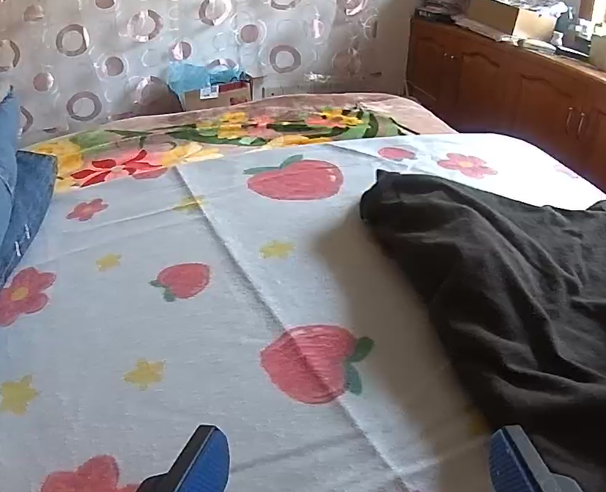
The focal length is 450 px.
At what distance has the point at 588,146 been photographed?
1.290 meters

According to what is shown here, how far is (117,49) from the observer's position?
1737 millimetres

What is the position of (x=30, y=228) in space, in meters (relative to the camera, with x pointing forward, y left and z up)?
(0.296, 0.204, 0.021)

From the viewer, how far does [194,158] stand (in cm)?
108.1

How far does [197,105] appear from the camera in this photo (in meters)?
1.743

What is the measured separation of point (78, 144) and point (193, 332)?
1.159 meters

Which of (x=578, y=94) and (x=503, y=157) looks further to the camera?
(x=578, y=94)

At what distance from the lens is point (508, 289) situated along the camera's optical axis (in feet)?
0.702

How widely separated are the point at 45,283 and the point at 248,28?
1914 mm

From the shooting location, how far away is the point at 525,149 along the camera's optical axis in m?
0.444

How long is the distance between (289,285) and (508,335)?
0.404ft

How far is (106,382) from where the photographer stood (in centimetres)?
20.1

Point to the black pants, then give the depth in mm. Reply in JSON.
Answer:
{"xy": [575, 329], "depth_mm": 203}

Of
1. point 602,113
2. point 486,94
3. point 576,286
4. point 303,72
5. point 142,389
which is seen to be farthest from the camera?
point 303,72

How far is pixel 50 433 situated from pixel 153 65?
6.451 feet

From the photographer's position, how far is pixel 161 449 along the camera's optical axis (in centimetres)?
17.1

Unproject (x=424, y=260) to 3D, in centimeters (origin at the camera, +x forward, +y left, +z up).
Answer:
(24.4, -6.7, -0.7)

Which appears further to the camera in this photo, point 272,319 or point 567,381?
point 272,319
